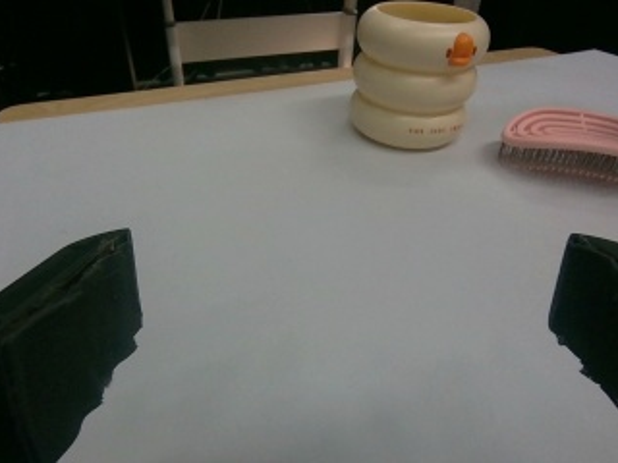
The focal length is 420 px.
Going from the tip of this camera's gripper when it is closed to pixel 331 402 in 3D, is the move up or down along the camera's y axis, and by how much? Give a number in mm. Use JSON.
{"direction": "down", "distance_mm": 65}

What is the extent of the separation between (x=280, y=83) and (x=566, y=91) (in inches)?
13.25

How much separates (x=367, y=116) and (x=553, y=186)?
15.4cm

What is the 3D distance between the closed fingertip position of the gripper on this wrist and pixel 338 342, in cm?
9.9

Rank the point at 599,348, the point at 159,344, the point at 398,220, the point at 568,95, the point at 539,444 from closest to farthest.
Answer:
1. the point at 599,348
2. the point at 539,444
3. the point at 159,344
4. the point at 398,220
5. the point at 568,95

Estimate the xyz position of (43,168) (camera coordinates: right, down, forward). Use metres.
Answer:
(-0.198, -0.047, 0.308)

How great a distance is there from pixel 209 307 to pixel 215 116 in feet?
0.763

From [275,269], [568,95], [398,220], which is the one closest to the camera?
[275,269]

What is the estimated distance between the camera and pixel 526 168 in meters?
0.341

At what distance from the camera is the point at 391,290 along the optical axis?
230mm

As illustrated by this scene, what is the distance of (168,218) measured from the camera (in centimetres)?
26.8

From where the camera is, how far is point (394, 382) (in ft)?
0.610

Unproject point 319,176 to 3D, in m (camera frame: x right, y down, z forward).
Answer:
(0.008, -0.041, 0.316)

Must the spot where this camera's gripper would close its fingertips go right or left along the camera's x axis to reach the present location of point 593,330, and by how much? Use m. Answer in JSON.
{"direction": "right", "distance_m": 0.046}

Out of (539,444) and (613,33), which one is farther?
(613,33)

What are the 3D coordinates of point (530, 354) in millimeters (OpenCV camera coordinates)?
(106, 59, 201)

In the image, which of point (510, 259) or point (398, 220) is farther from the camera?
point (398, 220)

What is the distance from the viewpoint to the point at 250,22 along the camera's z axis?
5.306 ft

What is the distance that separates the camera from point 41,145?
1.100 feet

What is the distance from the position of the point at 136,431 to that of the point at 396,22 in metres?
0.302

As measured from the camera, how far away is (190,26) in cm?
154.2

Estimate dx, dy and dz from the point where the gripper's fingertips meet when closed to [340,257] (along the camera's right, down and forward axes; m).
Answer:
(0.010, 0.008, 0.134)

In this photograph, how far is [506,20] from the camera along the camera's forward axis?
1.394 meters

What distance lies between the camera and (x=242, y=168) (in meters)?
0.321

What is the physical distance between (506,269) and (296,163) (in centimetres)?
16.9

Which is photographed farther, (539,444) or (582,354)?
(539,444)

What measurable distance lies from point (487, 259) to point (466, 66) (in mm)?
153
